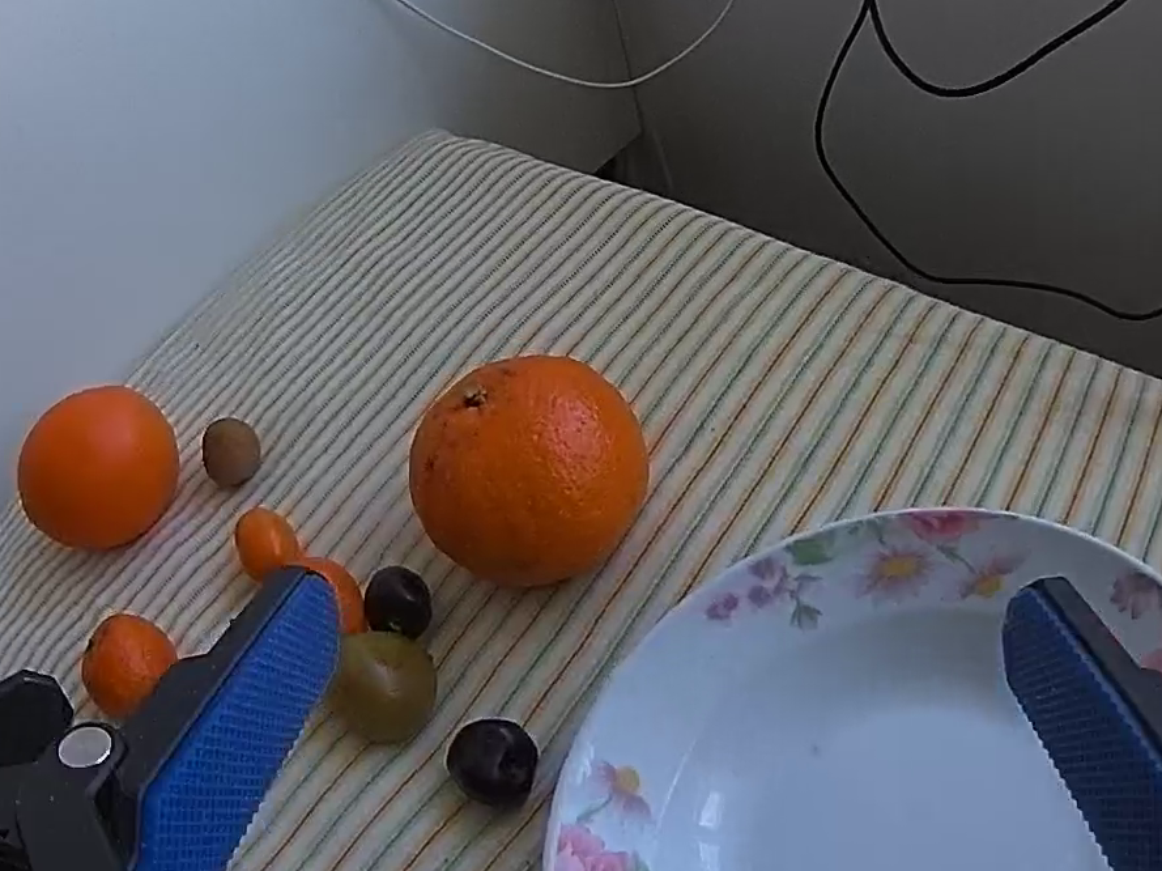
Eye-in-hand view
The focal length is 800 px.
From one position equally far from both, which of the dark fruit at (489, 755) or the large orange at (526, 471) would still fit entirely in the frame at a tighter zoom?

the dark fruit

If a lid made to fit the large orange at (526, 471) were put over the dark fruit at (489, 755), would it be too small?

no

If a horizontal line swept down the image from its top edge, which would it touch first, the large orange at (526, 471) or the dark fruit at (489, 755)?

the large orange

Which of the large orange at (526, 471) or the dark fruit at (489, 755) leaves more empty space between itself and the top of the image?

the dark fruit

